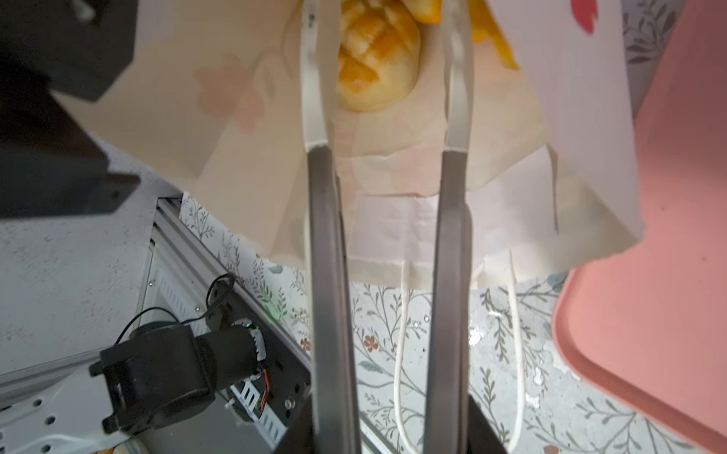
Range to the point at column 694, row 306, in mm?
180 mm
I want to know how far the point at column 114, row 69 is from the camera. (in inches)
4.2 in
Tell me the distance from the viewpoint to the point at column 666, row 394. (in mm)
189 mm
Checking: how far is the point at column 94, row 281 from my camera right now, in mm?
589 mm
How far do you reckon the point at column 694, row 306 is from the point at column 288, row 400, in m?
0.368 m
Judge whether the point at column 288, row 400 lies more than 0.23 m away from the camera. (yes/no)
yes
